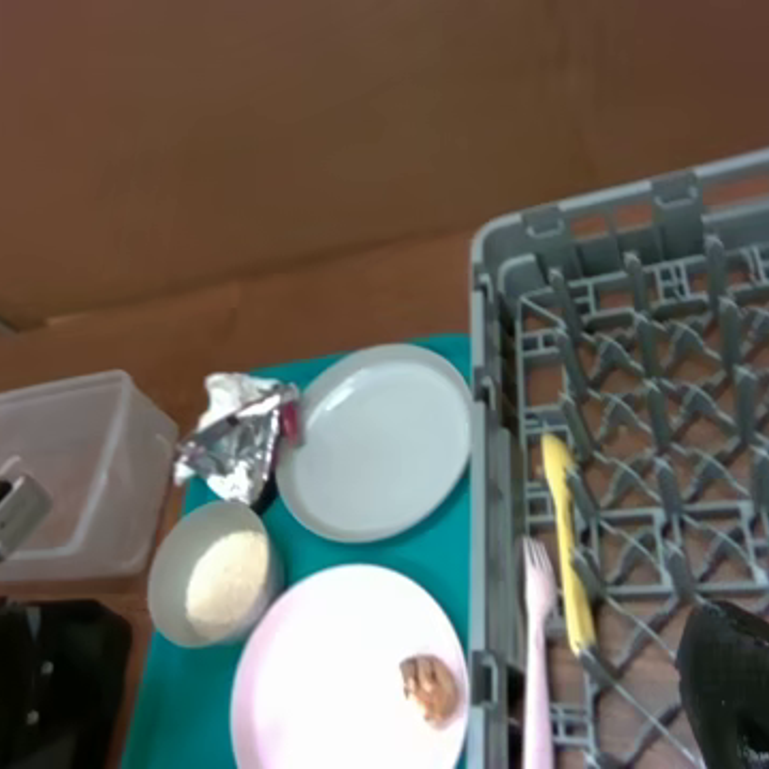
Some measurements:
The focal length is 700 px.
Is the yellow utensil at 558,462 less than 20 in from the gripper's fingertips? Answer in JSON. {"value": true}
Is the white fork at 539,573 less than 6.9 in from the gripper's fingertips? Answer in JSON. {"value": false}
